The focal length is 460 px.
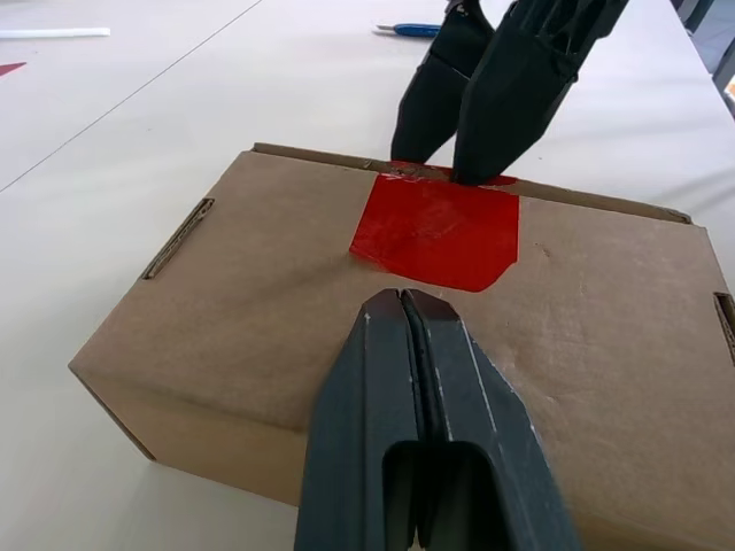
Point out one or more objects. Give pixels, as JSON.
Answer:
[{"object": "slim blue stick", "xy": [409, 29]}]

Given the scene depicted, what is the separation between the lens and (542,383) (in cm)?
9.3

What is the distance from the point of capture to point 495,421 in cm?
5.9

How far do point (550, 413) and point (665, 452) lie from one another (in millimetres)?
21

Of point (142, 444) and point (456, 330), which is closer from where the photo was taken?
point (456, 330)

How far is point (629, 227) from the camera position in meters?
0.124

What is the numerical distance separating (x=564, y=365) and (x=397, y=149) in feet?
0.363

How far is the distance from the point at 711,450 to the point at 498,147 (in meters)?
0.092

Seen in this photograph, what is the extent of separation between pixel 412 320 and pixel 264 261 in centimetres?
5.5

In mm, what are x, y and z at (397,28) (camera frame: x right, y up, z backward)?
(29, 233, -420)

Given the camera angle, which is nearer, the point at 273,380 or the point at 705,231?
the point at 273,380

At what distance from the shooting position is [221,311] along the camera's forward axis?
10.5 cm

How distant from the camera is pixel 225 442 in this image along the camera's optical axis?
0.329 ft

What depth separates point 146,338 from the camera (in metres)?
0.098

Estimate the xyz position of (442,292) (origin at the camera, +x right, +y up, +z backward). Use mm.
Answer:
(18, -4, -110)

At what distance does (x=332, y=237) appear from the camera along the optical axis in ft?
0.405

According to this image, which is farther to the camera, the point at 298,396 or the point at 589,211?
the point at 589,211

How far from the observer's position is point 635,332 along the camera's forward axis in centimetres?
10.2
